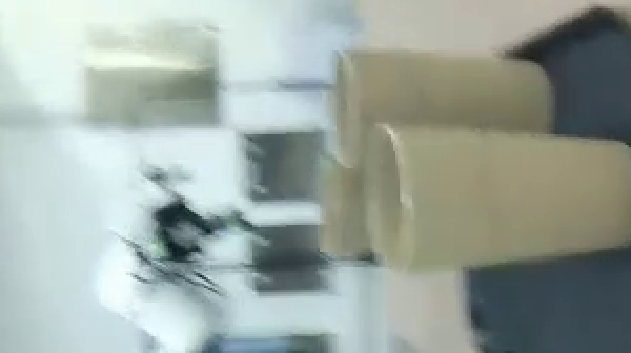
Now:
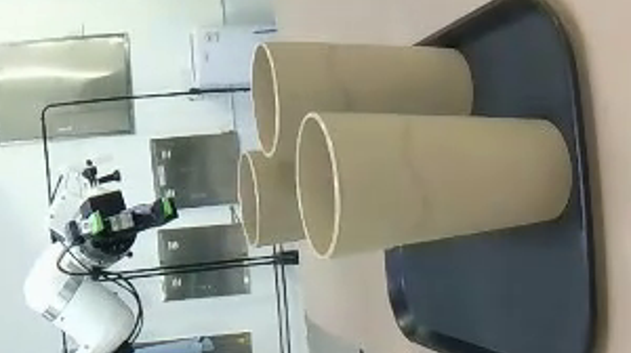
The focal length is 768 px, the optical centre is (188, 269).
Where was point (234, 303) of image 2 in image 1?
[321, 303]
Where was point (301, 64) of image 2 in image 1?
[382, 73]
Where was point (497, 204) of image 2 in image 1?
[571, 228]
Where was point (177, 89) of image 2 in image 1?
[266, 83]
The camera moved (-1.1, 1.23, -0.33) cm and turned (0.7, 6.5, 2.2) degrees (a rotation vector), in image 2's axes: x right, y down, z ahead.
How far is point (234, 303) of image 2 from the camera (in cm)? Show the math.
Same point in image 1: (321, 303)
Lens distortion: small
With the camera's turn undone = (321, 303) rotated by (-0.7, -6.5, -2.2) degrees = (234, 308)
Parallax in y = 308 - 303 = 5 px, too small to triangulate
Depth ≈ 438.2 cm
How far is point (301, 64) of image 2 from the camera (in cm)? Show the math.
Same point in image 1: (382, 73)
Lens distortion: too large to triangulate
Depth ≈ 52.4 cm
